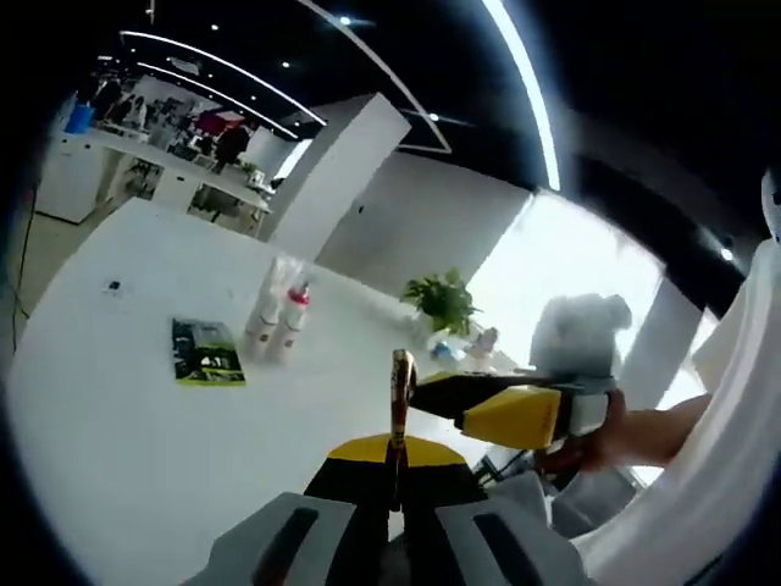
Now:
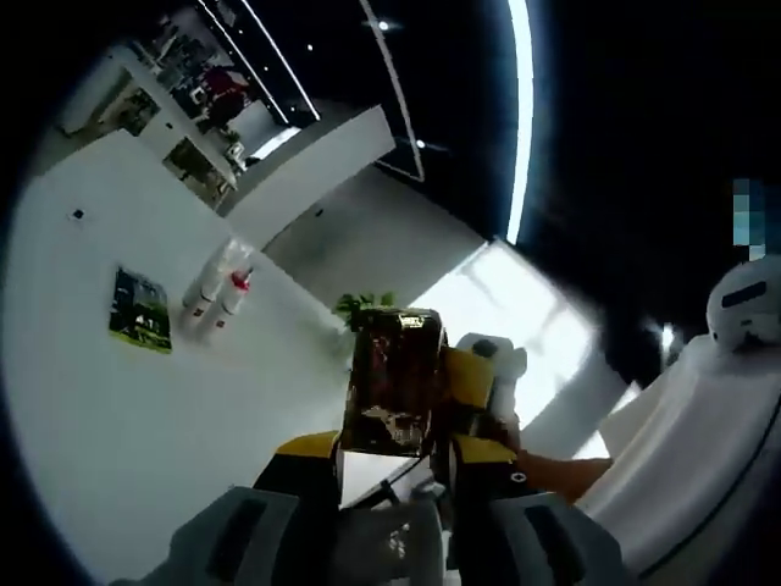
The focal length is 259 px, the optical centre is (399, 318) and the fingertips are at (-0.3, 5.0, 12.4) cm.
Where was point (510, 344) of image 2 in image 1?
[599, 298]
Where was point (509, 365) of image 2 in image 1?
[605, 320]
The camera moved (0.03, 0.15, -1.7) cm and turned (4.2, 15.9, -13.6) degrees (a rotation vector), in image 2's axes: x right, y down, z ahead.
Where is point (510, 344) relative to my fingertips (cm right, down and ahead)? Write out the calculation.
Same point in image 1: (599, 298)
Lens distortion: too large to triangulate
Depth by eye ≈ 24.3 cm
Right of the camera ≈ 11.2 cm
Down from the camera ≈ 2.6 cm
Offset = (right, down, depth) - fingertips = (11.2, 2.6, 24.3) - (-0.3, 5.0, 12.4) = (11.5, -2.4, 11.9) cm
Between the fingers? no
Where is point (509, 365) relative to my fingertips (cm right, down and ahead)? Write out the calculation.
Same point in image 1: (605, 320)
Lens distortion: too large to triangulate
Depth by eye ≈ 23.3 cm
Right of the camera ≈ 10.7 cm
Down from the camera ≈ 4.5 cm
Offset = (right, down, depth) - fingertips = (10.7, 4.5, 23.3) - (-0.3, 5.0, 12.4) = (11.0, -0.5, 10.9) cm
Between the fingers? no
